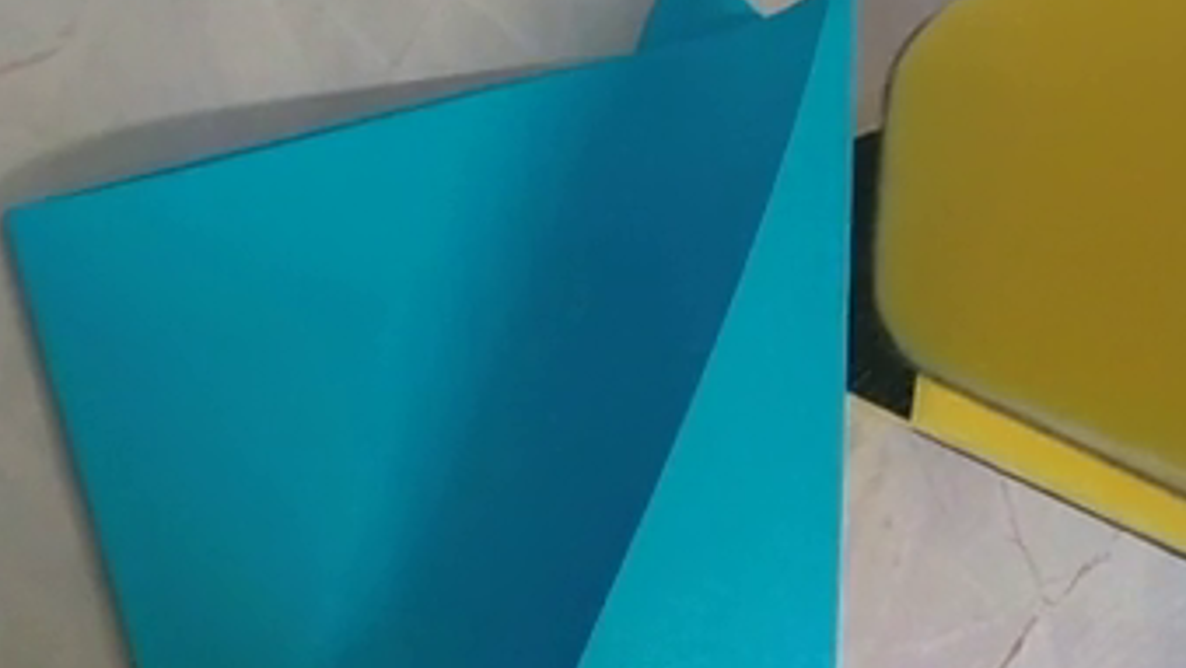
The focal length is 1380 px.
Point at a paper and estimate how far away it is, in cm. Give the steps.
Position in the image: (453, 393)
Edges: (73, 464), (839, 445)
Size in the image = sqrt((839 - 73)^2 + (464 - 445)^2) = 766 px
True size ≈ 5.6 cm
Distance from the camera = focal length * true size / size in the image = 1380 * 5.6 / 766 = 10.1 cm
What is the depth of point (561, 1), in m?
0.113
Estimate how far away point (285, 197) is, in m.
0.093
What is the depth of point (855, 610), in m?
0.157
